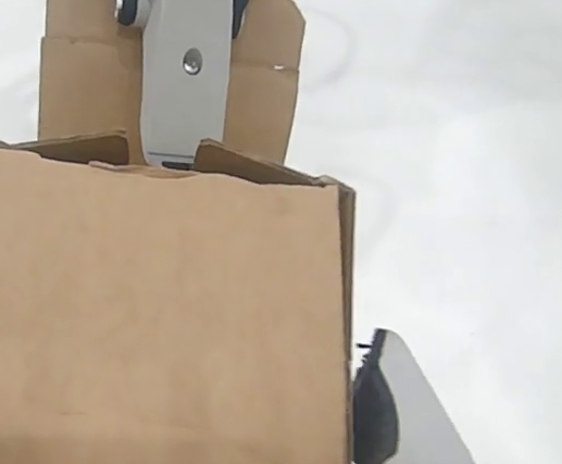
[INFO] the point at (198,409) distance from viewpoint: 9.2 centimetres
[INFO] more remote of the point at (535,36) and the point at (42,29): the point at (535,36)
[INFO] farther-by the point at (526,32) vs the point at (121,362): 25.8 centimetres
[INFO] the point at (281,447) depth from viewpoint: 9.3 centimetres
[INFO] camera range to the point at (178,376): 9.4 centimetres
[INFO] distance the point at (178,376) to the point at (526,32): 32.9 centimetres
